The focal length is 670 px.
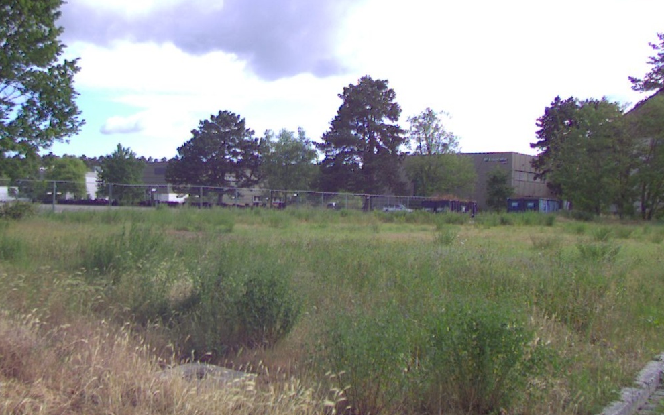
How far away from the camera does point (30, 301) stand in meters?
6.52

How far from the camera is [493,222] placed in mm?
38957

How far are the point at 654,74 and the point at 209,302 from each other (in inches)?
3220

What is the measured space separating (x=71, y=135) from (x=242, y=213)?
10464mm

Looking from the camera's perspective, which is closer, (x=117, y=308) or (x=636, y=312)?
(x=117, y=308)

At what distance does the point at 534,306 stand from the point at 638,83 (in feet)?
247

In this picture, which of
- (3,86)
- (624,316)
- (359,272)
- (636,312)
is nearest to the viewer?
(624,316)

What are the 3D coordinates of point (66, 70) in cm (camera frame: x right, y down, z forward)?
(-939, -471, 2243)

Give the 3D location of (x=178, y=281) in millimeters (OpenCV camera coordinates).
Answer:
(-1826, 849, 7746)

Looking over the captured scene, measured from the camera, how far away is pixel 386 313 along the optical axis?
24.6 feet

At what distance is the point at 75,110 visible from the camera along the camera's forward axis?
26263 millimetres

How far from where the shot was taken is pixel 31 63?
878 inches

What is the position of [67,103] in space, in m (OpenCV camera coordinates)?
(-10.77, -4.11, 25.77)

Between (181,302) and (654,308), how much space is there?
629 centimetres

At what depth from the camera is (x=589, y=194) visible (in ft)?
195

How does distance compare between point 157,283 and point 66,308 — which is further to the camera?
point 157,283

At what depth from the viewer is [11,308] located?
6.31 m

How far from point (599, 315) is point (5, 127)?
19981 mm

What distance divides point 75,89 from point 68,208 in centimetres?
506

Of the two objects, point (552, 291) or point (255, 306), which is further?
point (552, 291)

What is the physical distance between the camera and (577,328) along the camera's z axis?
8.00m

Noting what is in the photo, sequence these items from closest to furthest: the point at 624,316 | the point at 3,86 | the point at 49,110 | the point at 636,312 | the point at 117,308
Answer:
the point at 117,308 < the point at 624,316 < the point at 636,312 < the point at 3,86 < the point at 49,110

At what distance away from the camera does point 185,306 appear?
22.2 ft
